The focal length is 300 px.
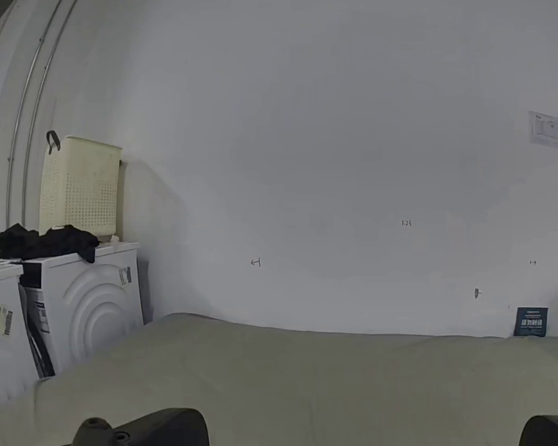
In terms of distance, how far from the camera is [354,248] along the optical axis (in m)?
1.183

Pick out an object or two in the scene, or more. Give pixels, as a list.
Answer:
- washing machine (92, 288)

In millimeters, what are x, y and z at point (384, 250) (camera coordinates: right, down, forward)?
(425, 108, 1146)

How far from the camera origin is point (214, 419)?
0.564 metres

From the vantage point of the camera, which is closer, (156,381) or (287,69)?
(156,381)

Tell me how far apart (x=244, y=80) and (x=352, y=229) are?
88.1cm

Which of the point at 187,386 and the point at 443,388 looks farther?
the point at 187,386

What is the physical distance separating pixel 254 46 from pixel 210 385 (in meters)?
1.446

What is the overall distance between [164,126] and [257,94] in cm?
51.8

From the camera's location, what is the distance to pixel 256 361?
0.873 m

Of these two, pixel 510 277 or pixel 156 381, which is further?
pixel 510 277

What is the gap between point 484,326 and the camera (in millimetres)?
999

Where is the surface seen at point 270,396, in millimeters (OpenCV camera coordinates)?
(-41, 425, 662)

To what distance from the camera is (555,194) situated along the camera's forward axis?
91.2 cm

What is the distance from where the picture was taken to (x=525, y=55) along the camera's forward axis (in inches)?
37.67

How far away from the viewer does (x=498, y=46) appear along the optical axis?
100.2cm

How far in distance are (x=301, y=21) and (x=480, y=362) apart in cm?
166.5

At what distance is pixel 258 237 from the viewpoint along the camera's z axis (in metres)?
1.311
